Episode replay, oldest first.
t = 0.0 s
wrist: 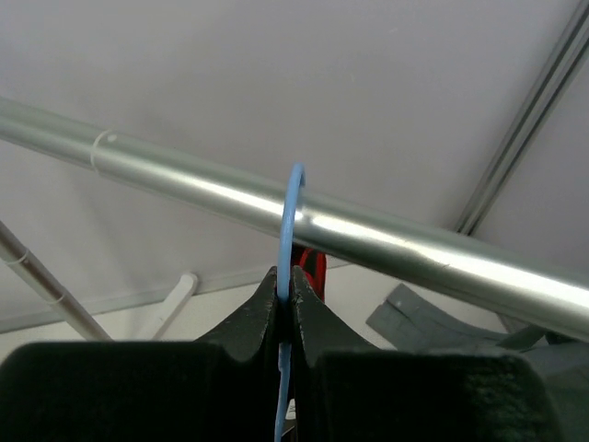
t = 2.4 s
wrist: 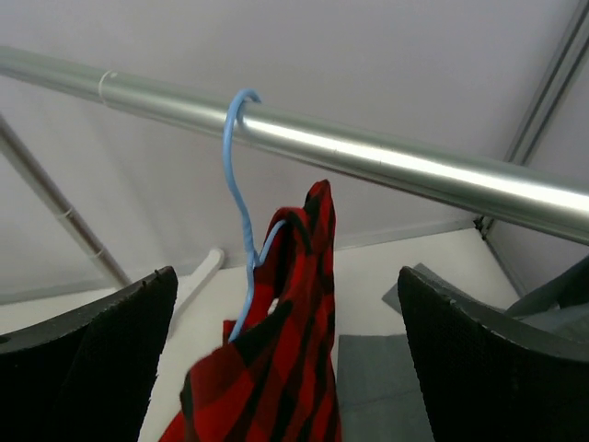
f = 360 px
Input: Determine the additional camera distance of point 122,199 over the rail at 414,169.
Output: 48.1 centimeters
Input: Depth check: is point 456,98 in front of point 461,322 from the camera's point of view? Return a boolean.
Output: False
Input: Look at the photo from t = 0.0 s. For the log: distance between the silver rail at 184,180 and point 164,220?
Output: 47.4 centimeters
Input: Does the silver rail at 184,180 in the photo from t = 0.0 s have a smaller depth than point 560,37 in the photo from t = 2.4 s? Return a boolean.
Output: True
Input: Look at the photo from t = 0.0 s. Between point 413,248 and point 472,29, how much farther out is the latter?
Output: 34.1 centimeters
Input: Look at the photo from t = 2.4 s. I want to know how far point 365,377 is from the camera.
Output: 58.2 centimeters
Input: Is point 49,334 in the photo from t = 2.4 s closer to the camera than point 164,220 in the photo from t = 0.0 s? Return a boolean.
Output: True
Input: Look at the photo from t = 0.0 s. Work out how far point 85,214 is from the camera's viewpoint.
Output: 52.2 centimeters
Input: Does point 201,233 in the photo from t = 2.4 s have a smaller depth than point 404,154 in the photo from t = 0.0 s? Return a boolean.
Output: False
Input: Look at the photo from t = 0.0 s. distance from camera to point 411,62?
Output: 46.4 centimeters
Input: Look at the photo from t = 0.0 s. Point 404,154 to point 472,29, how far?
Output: 19.5 centimeters
